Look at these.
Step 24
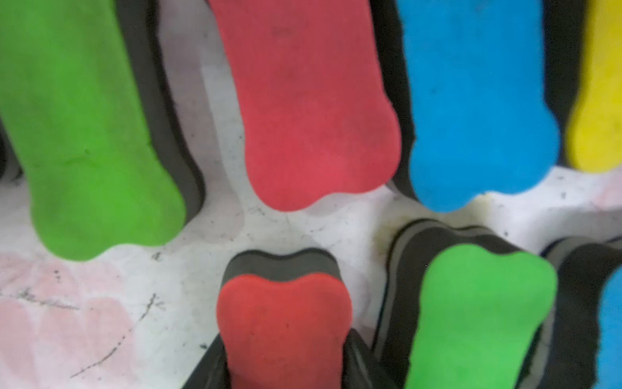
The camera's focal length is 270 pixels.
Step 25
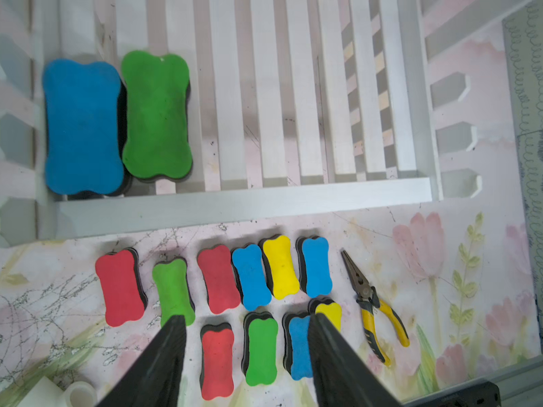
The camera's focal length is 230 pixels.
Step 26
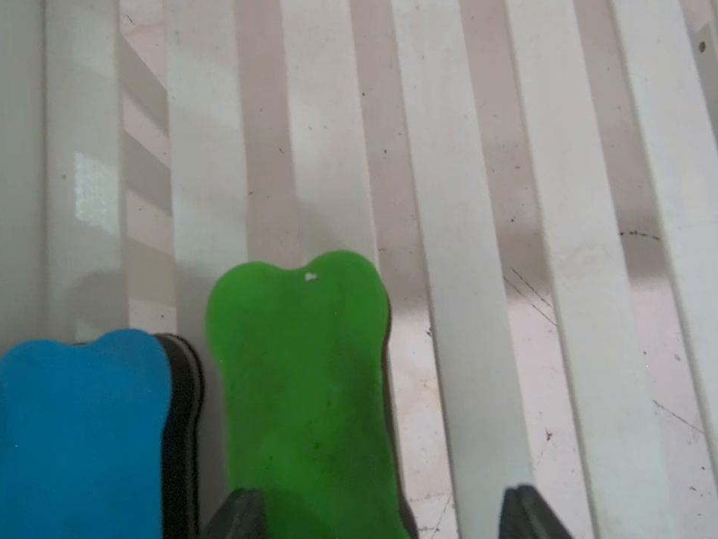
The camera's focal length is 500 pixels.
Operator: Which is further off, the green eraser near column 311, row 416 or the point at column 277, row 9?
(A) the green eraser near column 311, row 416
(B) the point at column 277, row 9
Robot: B
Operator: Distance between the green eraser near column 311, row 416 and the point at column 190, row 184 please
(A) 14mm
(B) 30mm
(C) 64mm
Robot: C
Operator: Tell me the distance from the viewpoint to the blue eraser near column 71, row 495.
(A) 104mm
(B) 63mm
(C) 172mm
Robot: A
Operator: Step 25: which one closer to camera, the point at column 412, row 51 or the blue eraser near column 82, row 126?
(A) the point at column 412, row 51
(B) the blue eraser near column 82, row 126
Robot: B
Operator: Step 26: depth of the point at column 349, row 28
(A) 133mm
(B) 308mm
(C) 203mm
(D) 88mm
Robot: A
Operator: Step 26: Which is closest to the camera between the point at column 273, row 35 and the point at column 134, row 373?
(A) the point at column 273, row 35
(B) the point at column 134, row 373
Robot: B
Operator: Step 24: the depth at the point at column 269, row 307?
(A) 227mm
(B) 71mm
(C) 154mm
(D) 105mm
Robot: B
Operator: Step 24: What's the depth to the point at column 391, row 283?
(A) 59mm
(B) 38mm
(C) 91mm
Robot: C
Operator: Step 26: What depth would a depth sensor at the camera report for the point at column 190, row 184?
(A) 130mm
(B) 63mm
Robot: A
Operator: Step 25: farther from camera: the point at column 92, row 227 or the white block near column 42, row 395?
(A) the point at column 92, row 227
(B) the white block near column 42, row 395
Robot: B
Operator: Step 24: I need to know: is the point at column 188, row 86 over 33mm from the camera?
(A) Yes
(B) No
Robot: A
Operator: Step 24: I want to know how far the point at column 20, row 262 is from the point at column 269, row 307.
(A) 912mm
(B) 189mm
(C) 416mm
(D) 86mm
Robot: D
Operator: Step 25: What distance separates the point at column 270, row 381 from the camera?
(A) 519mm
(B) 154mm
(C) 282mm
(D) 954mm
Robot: C
